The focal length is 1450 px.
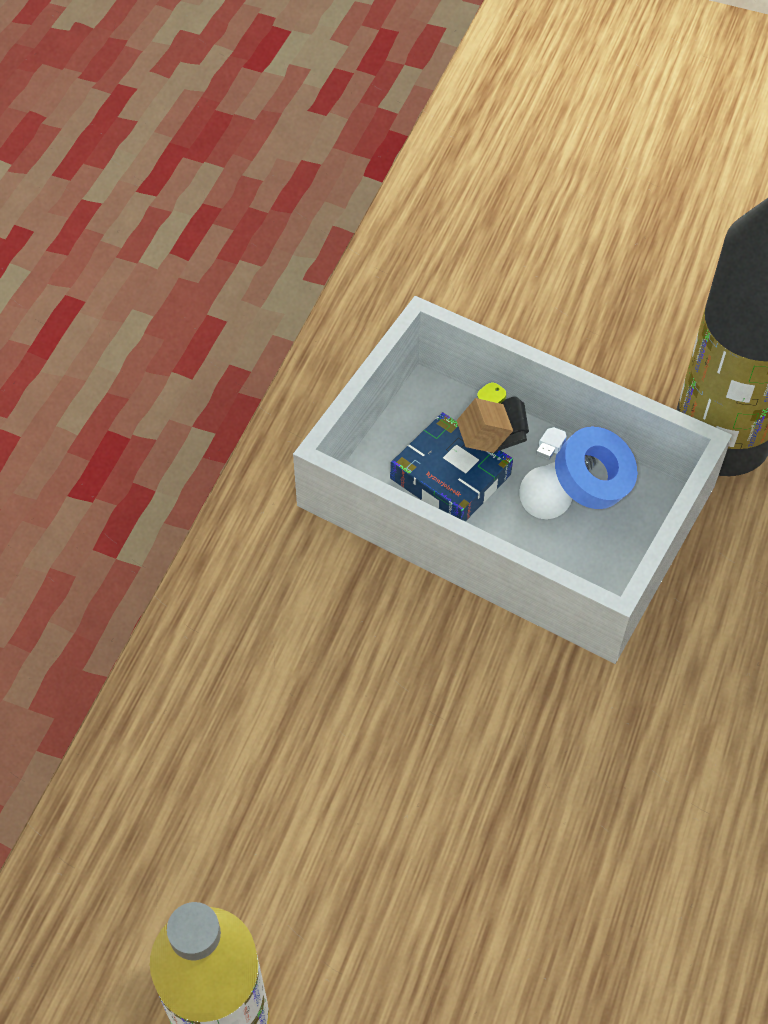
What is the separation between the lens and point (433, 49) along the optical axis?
2992 millimetres

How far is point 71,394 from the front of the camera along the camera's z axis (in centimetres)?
248.1

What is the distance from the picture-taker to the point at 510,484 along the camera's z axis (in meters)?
1.248

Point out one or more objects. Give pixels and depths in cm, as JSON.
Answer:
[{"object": "bottle", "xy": [208, 969], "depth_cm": 85.0}]

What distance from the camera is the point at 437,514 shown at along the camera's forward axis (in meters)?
1.143

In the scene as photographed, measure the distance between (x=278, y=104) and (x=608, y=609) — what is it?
204.0 centimetres

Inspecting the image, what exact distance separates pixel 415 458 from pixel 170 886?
408 millimetres

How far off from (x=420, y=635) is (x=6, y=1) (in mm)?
2389

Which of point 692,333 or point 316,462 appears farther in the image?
point 692,333

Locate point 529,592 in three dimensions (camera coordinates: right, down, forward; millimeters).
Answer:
(115, 64, 1142)

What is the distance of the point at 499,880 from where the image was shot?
3.462 ft

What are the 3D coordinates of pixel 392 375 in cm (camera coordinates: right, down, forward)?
(0.7, -12.0, 127.1)

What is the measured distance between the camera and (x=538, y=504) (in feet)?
3.930

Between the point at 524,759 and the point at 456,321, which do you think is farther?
the point at 456,321

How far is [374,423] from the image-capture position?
128.4 centimetres

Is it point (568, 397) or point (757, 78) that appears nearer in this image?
point (568, 397)

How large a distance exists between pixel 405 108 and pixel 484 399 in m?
1.804

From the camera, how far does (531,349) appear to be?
1.239 m
